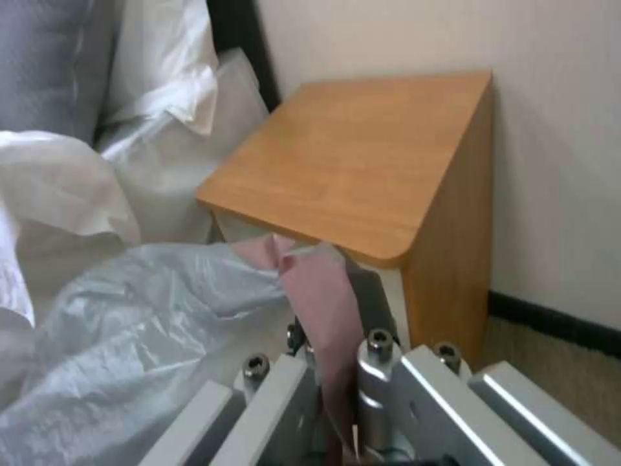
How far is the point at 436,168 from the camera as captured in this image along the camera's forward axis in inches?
14.96

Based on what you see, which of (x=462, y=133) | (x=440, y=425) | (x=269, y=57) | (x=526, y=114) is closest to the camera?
(x=440, y=425)

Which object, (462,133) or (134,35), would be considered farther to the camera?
(134,35)

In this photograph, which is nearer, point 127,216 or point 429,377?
point 429,377

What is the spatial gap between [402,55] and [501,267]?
15.73 inches

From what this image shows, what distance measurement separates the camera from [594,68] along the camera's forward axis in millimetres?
422

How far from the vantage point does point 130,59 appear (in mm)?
609

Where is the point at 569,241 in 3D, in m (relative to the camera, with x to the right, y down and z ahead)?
(0.461, 0.011, 0.557)

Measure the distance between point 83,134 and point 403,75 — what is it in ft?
1.941

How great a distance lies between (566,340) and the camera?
0.646 m

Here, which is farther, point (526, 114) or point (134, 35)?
point (134, 35)

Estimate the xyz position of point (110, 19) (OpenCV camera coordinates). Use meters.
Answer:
(-0.372, -0.295, 0.574)

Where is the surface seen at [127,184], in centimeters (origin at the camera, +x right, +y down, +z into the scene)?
(-31.4, -6.2, 53.3)

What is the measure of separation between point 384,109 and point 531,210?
311 mm

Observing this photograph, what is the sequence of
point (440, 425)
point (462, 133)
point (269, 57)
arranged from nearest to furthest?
point (440, 425)
point (462, 133)
point (269, 57)

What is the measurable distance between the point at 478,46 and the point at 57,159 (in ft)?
1.977

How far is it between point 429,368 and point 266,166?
0.472 m

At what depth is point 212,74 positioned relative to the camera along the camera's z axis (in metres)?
0.629

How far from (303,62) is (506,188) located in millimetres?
459

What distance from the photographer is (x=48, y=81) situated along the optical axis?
50.8cm

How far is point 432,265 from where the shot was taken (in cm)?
38.6

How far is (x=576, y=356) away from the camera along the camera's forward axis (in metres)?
0.625

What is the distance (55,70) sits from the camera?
20.08 inches
